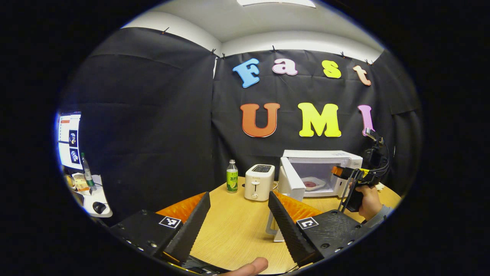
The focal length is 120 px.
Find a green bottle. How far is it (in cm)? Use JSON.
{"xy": [231, 181], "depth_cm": 59.1}
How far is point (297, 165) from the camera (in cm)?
54.0
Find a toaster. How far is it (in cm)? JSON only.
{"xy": [259, 182], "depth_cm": 49.8}
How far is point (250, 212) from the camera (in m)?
0.42
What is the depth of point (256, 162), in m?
0.92
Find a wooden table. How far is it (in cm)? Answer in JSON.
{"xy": [237, 225], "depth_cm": 32.9}
